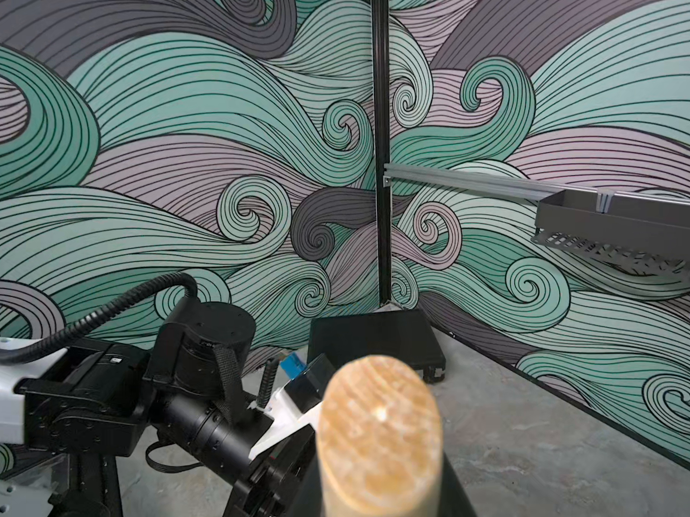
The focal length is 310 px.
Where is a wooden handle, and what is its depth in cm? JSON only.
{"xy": [365, 516], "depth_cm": 5.8}
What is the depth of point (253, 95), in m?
0.629
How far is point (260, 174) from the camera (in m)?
0.681
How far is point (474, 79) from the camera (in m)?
0.644
